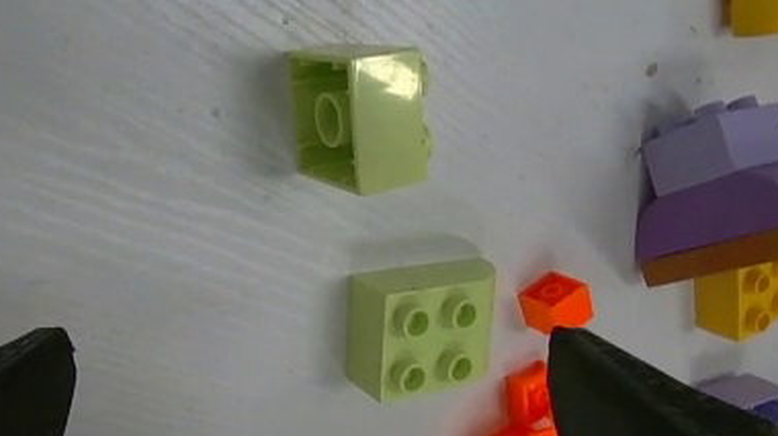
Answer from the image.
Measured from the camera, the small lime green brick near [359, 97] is 7.0 in away.
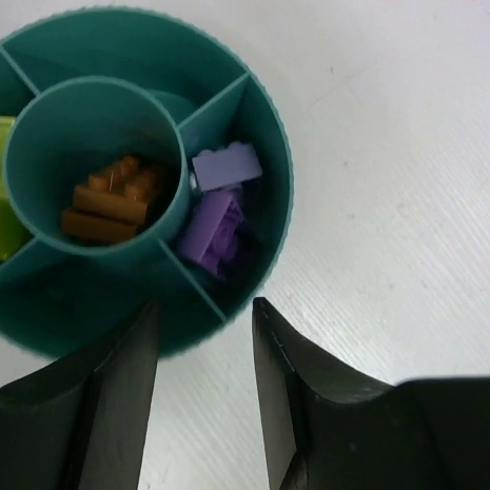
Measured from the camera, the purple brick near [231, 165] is 7.3 in away.
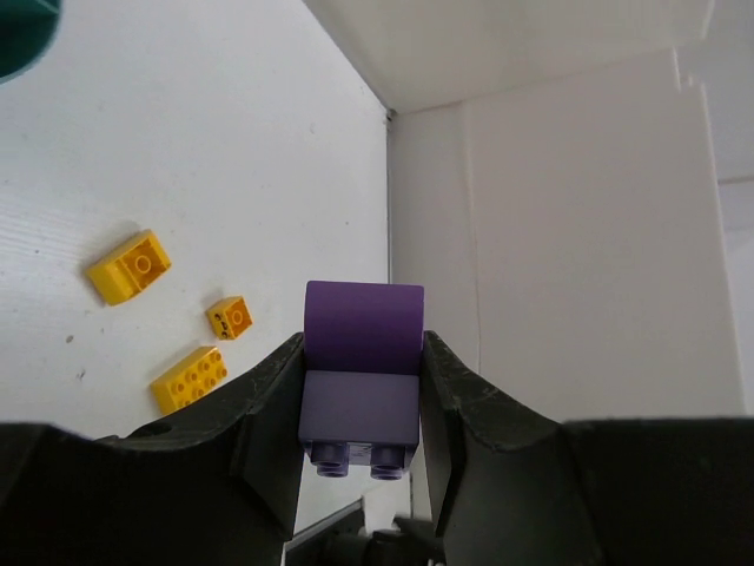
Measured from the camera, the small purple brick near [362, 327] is 4.9 in away.
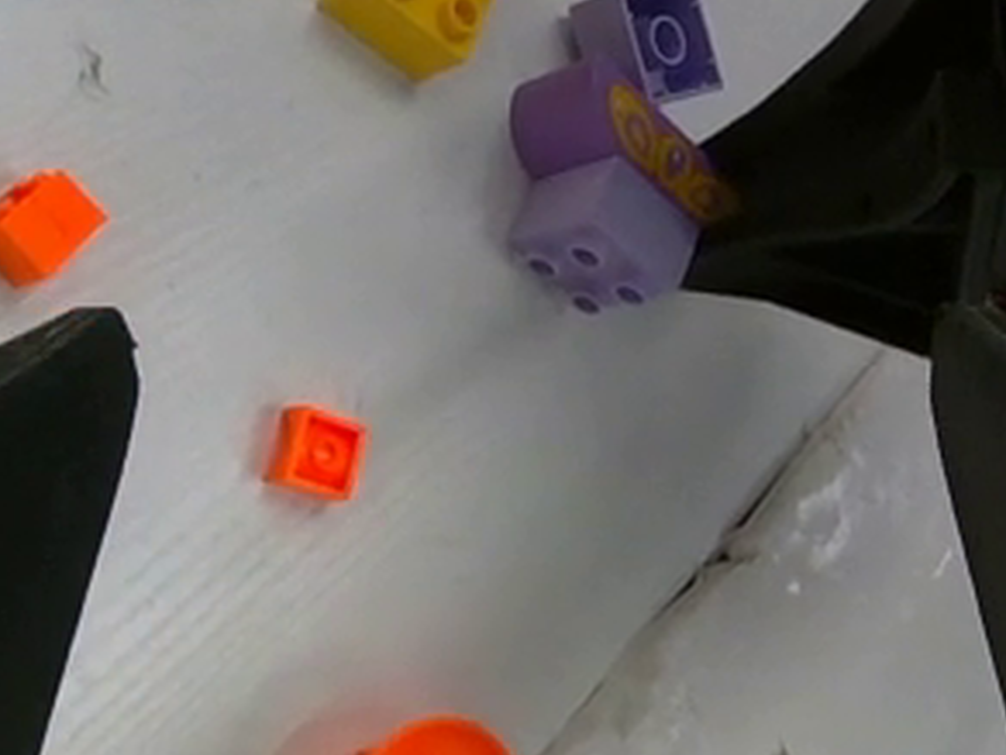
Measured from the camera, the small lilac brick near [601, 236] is 12.4 in away.
